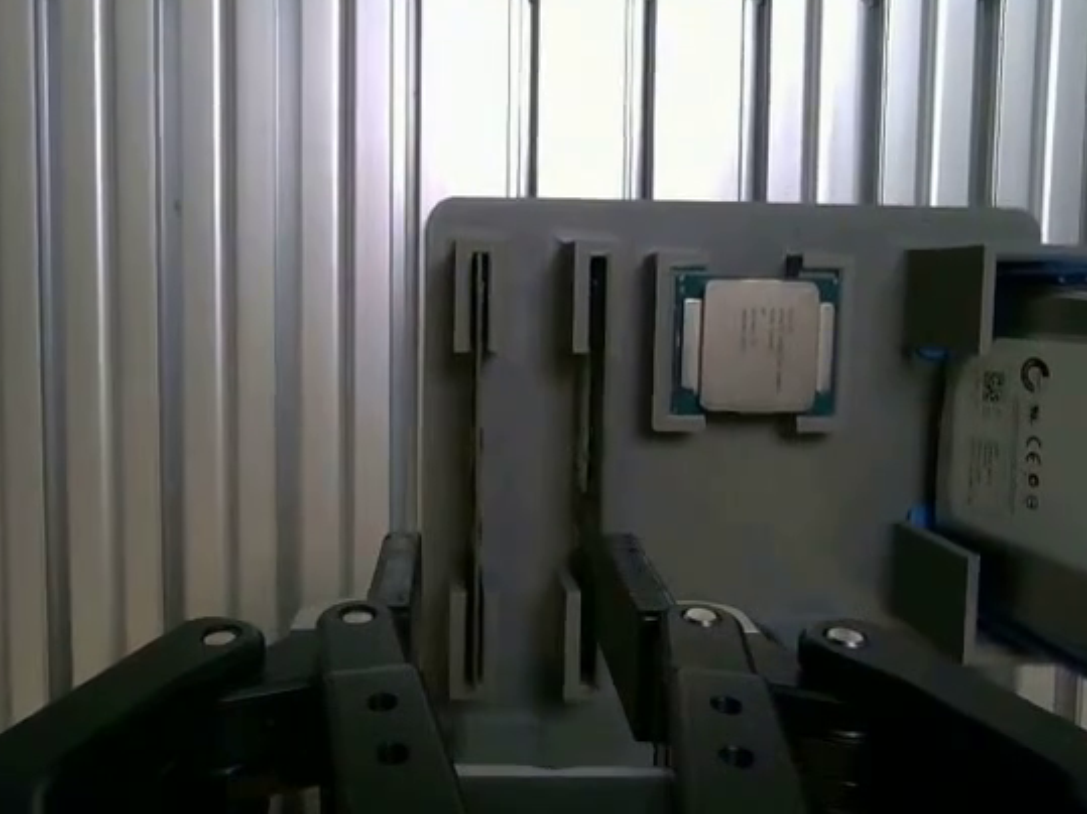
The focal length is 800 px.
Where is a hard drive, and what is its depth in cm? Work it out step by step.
Position in the image: (1025, 450)
Edge pixels: (1016, 277), (1016, 631)
Apparent span = 631 − 277 = 354 px
True span ≈ 10.3 cm
Distance from the camera = focal length × true span ÷ apparent span = 800 × 10.3 ÷ 354 = 23.3 cm
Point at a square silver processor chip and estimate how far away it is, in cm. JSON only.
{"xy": [761, 347], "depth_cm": 25.1}
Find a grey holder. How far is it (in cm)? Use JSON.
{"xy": [735, 512], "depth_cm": 26.8}
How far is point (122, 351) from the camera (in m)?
0.270
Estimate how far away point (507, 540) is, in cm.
26.8
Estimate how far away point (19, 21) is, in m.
0.264
